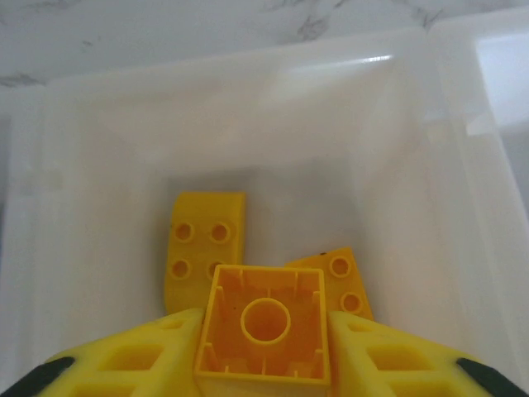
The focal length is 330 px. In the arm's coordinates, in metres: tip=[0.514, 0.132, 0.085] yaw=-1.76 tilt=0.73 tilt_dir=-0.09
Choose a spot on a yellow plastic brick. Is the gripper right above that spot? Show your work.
Yellow plastic brick: at (249, 298)
Where the gripper would land: (266, 326)
Error right in the image ≈ -0.005 m
Error up in the image ≈ 0.008 m
Image right, in the arm's axes = (cos(yaw), sin(yaw)) = (cos(-1.76), sin(-1.76)) = (-0.188, -0.982)
Image up, in the arm's axes = (-sin(yaw), cos(yaw)) = (0.982, -0.188)
Move = error right × image right + error up × image up = -0.005 × (-0.188, -0.982) + 0.008 × (0.982, -0.188) = (0.009, 0.003) m
Goal = tip + move = (0.514, 0.132) + (0.009, 0.003) = (0.523, 0.135) m
Length of the move = √(0.009² + 0.003²) = 0.009 m
Lined up (within 0.02 m)? 0.009 < 0.02, so yes
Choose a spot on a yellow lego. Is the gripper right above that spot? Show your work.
Yellow lego: at (345, 295)
Where the gripper would land: (266, 326)
Error right in the image ≈ 0.030 m
Error up in the image ≈ 0.009 m
Image right, in the arm's axes = (cos(yaw), sin(yaw)) = (cos(-1.76), sin(-1.76)) = (-0.188, -0.982)
Image up, in the arm's axes = (-sin(yaw), cos(yaw)) = (0.982, -0.188)
Move = error right × image right + error up × image up = 0.030 × (-0.188, -0.982) + 0.009 × (0.982, -0.188) = (0.003, -0.031) m
Goal = tip + move = (0.514, 0.132) + (0.003, -0.031) = (0.517, 0.101) m
Length of the move = √(0.003² + (-0.031)²) = 0.031 m
Lined up (within 0.02 m)? 0.031 ≥ 0.02, so no
